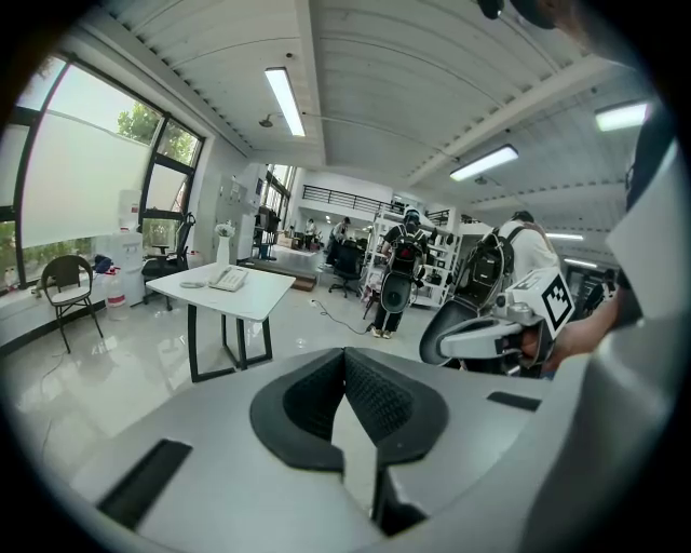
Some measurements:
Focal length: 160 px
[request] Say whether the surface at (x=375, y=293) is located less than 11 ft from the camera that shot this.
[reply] Yes
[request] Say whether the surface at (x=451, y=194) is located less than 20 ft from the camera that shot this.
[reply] Yes
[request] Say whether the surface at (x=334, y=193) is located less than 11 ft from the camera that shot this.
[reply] No
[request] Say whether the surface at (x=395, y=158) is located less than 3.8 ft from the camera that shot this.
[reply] No
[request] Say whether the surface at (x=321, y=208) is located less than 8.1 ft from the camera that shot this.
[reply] No
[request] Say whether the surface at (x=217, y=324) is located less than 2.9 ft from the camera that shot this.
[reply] No
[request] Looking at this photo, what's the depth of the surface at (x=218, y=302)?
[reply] 2.0 ft
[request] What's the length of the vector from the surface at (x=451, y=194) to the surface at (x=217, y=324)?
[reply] 17.3 ft
